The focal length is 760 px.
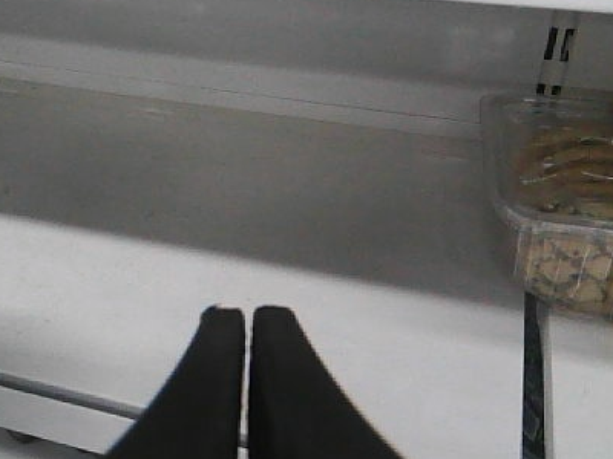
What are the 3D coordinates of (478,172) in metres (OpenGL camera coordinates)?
(0.141, 0.048, -0.634)

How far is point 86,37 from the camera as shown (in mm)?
717

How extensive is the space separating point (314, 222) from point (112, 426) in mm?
216

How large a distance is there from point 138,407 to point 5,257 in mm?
179

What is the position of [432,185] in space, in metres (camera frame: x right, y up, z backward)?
(0.102, 0.036, -0.620)

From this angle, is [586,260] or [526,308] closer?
[586,260]

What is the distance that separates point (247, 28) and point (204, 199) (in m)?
0.171

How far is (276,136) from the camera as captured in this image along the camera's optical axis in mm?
678

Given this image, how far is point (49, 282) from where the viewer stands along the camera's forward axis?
1.739ft

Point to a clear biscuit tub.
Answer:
(572, 214)

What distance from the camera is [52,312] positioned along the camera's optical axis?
19.95 inches

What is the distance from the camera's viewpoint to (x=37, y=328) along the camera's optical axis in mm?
496

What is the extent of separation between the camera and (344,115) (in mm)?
691

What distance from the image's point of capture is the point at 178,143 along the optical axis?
670 mm

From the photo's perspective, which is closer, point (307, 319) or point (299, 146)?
point (307, 319)

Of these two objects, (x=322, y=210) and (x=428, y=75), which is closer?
(x=322, y=210)

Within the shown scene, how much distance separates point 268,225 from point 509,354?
196 mm

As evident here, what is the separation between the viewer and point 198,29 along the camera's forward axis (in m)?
0.680
